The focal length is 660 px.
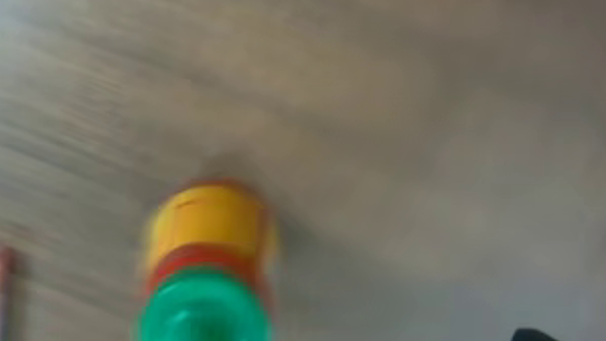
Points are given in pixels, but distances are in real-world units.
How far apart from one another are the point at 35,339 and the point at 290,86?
0.196 meters

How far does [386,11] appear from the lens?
0.343 meters

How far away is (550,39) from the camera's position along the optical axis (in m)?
0.354

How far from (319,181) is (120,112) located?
110 mm

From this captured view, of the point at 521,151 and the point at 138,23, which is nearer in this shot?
the point at 138,23

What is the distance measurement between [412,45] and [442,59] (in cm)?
1.7

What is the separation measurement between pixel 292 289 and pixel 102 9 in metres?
0.179

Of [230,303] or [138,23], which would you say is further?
[138,23]

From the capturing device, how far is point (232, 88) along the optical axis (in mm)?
340

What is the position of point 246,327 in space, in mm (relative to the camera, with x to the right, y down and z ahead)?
(-19, 49, 212)

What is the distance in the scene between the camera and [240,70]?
33.9 cm

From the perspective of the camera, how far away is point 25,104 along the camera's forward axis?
1.081ft

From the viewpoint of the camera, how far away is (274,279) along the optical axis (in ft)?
1.176

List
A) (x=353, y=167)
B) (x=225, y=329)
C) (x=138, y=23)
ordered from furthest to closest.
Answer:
(x=353, y=167) → (x=138, y=23) → (x=225, y=329)

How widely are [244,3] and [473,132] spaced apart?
135 mm

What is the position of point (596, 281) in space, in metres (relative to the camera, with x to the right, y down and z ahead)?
(0.149, 0.056, 0.376)

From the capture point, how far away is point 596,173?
36.7 cm

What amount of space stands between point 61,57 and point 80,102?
0.025 metres

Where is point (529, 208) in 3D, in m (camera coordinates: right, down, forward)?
(0.114, 0.018, 0.367)

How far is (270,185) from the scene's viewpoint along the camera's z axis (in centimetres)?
35.0

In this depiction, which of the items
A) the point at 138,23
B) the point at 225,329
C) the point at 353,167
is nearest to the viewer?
the point at 225,329

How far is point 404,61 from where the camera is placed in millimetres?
348

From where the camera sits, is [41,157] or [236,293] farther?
[41,157]
